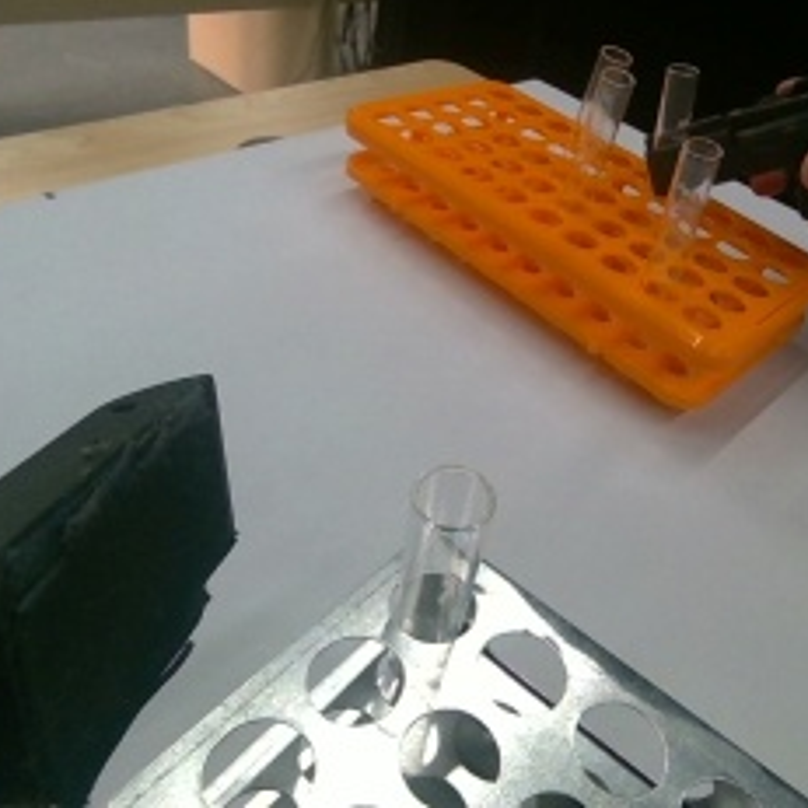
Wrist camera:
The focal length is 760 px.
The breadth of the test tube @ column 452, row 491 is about 0.5 inches.
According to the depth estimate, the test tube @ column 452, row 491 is 5.5 inches from the camera.
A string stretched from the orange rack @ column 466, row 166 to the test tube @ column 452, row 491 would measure 10.7 inches.
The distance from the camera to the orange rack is 14.9 inches.
